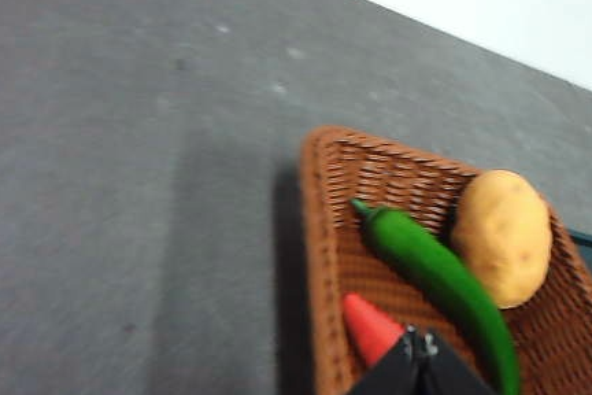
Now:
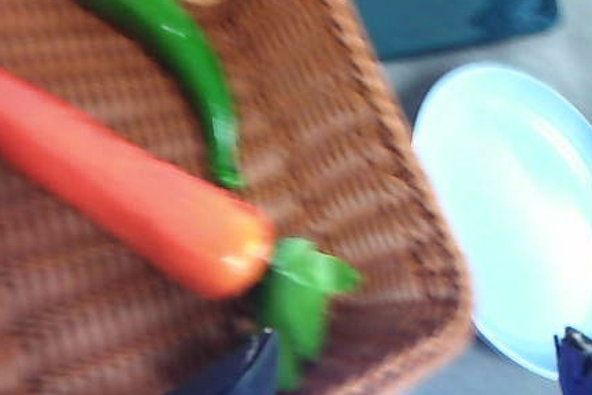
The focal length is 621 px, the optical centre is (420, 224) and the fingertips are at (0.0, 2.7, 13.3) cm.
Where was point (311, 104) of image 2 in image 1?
[580, 393]
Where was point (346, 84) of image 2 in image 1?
out of view
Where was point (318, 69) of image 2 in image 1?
[587, 366]
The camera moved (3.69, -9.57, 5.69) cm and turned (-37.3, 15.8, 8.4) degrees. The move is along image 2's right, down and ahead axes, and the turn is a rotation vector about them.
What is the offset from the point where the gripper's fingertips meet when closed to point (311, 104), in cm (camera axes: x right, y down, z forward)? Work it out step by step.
In image 1: (580, 393)
Lens distortion: small
Without the rotation = (580, 393) rotated by (37.3, -15.8, -8.4) degrees = (395, -41)
Disparity in y = -41 - 104 = -145 px
Pixels from centre = -41 - 224 = -265 px
Depth = (focal length * move down - pixels from centre * move ahead) / disparity = (621 * (-9.57) - (-265) * 5.69) / (-145) = (-5942.97 - (-1507.85)) / (-145) = -4435.12 / (-145) = 30.6 cm
Right of the camera = (x - centre x) * depth / focal length = (311 - 420) * 30.6 / 621 = -5.4 cm
Down from the camera = (y - centre y) * depth / focal length = (104 - 224) * 30.6 / 621 = -5.9 cm
Offset = (right, down, depth) - fingertips = (-5.4, -5.9, 30.6) - (0.0, 2.7, 13.3) = (-5.4, -8.6, 17.3) cm
Is that point where the fingertips would close? no
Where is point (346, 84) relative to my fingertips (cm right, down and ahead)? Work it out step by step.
In image 1: out of view, so can't triangulate
Depth by eye ~ 29.4 cm
Right of the camera = (x - centre x) * depth / focal length = (346 - 420) * 29.4 / 621 = -3.5 cm
Down from the camera = (y - centre y) * depth / focal length = (84 - 224) * 29.4 / 621 = -6.6 cm
Offset = (right, down, depth) - fingertips = (-3.5, -6.6, 29.4) - (0.0, 2.7, 13.3) = (-3.5, -9.3, 16.1) cm
Is that point where the fingertips would close? no
